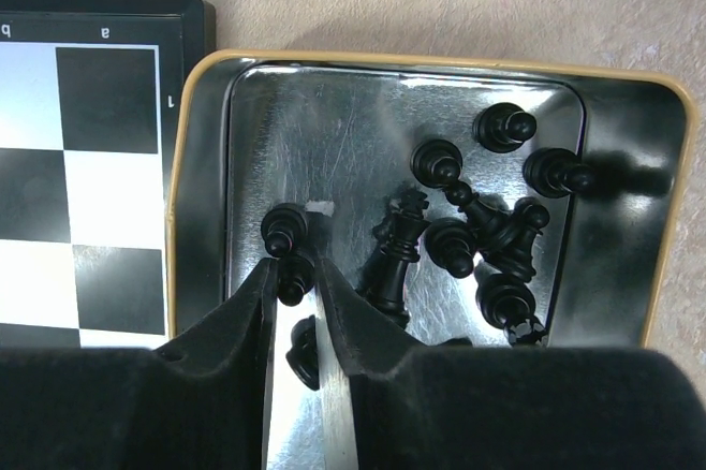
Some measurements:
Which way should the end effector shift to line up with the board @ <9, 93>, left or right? left
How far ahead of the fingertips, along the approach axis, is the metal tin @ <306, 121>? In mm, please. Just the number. 39
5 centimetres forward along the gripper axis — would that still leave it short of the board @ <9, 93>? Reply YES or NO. NO.
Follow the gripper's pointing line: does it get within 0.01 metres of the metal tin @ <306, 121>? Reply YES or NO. NO.
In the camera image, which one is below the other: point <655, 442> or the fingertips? Point <655, 442>.
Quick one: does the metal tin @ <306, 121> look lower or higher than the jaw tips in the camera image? Higher.
